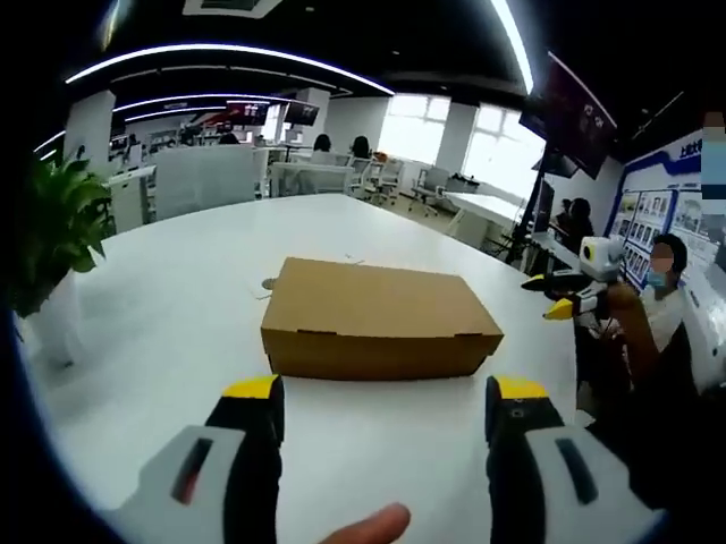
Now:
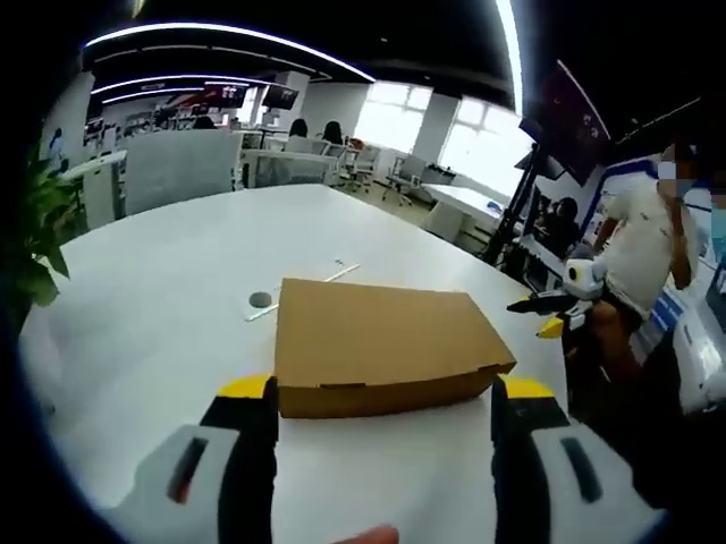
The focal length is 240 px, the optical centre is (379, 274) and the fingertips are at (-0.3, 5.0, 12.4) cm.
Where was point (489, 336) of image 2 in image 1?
[477, 310]
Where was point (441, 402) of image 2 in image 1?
[432, 374]
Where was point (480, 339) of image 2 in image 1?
[467, 312]
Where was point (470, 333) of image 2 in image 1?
[458, 307]
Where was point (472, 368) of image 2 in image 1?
[452, 334]
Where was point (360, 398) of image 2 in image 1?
[344, 354]
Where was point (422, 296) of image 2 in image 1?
[414, 276]
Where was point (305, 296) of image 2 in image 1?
[304, 271]
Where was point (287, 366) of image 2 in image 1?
[275, 319]
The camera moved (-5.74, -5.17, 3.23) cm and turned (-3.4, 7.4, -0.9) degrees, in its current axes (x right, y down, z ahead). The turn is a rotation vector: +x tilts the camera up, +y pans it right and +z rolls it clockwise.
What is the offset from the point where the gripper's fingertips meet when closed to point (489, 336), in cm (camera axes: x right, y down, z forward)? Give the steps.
In image 1: (477, 310)
Lens distortion: too large to triangulate
Estimated depth ≈ 30.4 cm
Right of the camera ≈ 15.4 cm
Down from the camera ≈ 8.6 cm
From the fingertips = (right, down, depth) - fingertips = (15.4, 8.6, 30.4) - (-0.3, 5.0, 12.4) = (15.7, 3.6, 18.0) cm
Would closing now pinch that exact spot? no
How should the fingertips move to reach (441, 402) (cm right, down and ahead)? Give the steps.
In image 1: (432, 374)
Lens distortion: too large to triangulate
Estimated depth ≈ 28.9 cm
Right of the camera ≈ 8.6 cm
Down from the camera ≈ 17.7 cm
From the fingertips = (right, down, depth) - fingertips = (8.6, 17.7, 28.9) - (-0.3, 5.0, 12.4) = (8.9, 12.7, 16.5) cm
Would closing now pinch that exact spot? no
